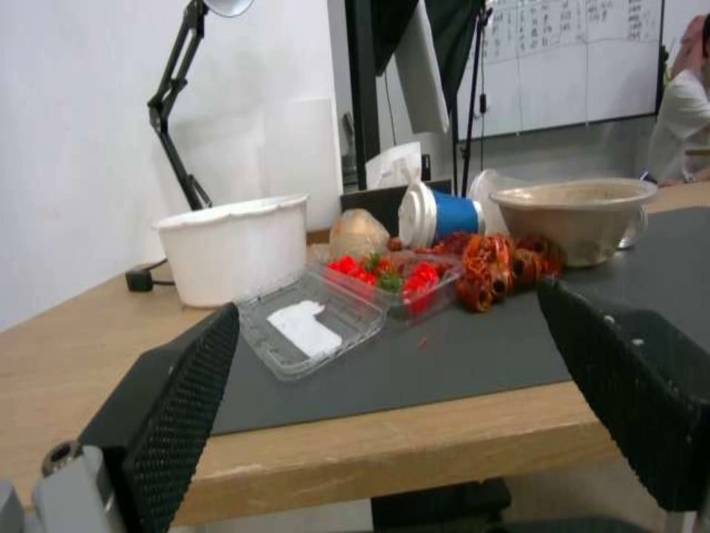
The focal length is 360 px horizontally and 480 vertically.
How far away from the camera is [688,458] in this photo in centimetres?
6.6

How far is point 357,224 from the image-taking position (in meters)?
0.54

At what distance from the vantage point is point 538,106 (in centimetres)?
255.4

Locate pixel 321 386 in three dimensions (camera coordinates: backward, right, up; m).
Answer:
(-0.267, -0.028, -0.062)

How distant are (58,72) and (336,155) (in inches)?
23.45

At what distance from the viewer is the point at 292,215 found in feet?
1.57

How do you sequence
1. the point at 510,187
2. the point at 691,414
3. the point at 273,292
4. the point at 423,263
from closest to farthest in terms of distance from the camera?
the point at 691,414 → the point at 423,263 → the point at 273,292 → the point at 510,187

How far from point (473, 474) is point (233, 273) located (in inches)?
13.44

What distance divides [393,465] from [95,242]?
2.866 feet

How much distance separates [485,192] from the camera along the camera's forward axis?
59.7 cm

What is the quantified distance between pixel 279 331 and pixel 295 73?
547 millimetres

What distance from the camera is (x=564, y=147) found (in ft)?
9.72

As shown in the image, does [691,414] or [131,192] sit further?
[131,192]

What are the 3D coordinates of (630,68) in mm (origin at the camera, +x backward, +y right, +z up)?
(-2542, 1915, 1102)

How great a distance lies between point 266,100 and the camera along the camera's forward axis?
77.0cm

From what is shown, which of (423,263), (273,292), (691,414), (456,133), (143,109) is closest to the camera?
(691,414)

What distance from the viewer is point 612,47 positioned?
250.6cm

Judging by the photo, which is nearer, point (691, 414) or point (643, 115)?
point (691, 414)

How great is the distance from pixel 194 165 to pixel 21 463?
63.3cm

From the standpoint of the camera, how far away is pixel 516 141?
2.93 m

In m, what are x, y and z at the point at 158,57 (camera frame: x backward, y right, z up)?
(-0.744, -0.424, 0.344)

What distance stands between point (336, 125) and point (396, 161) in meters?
0.15

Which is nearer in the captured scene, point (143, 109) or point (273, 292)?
point (273, 292)
